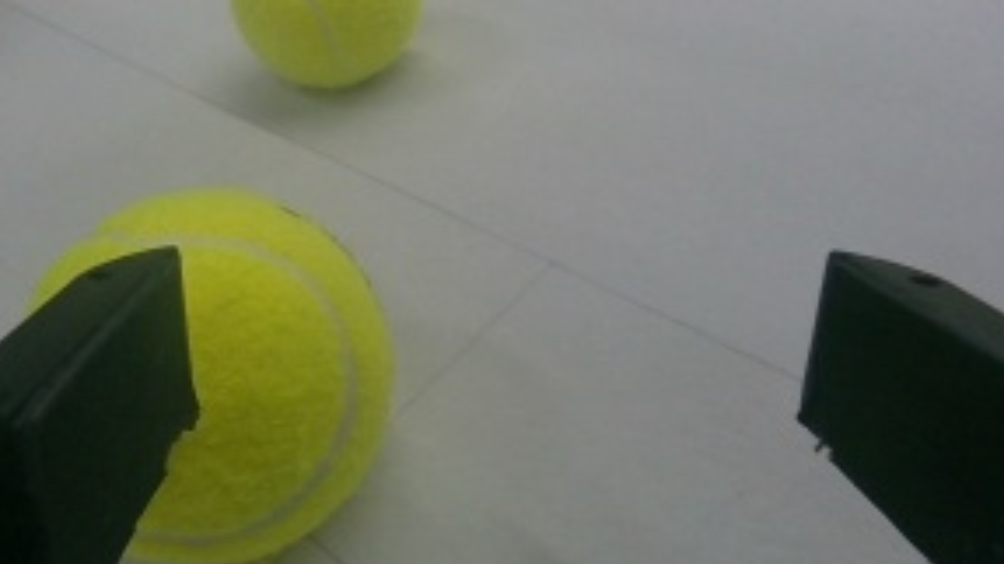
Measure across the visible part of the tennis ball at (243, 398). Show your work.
True size ≈ 6.3 cm
Endpoints: (168, 198), (296, 539)
Size in the image = √((296 − 168)² + (539 − 198)²) = 364 px
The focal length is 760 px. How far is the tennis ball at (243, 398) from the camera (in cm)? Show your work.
Distance = focal length × true size / size in the image = 760 × 6.3 / 364 = 13.2 cm
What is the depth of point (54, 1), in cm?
35.8
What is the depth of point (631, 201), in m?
0.217
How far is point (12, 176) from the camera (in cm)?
25.5
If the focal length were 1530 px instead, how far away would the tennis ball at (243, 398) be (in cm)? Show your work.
Distance = focal length × true size / size in the image = 1530 × 6.3 / 364 = 26.5 cm
